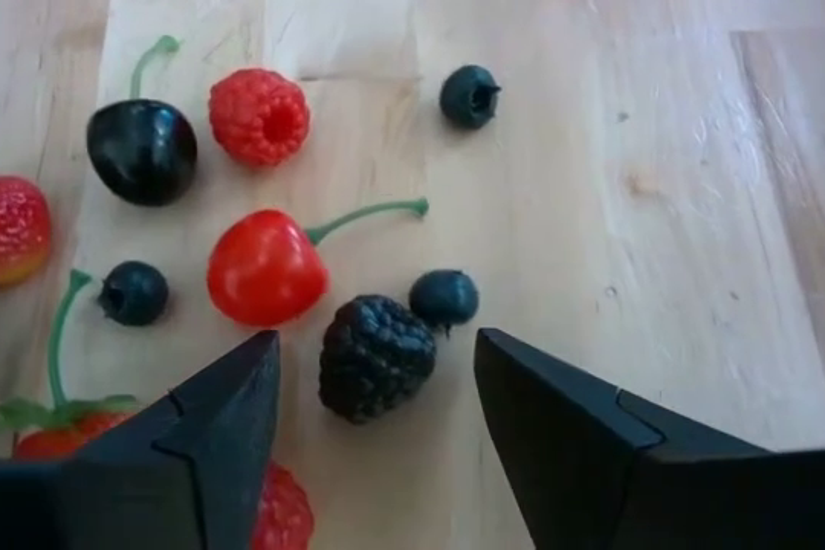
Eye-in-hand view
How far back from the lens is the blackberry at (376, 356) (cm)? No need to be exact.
About 10 cm
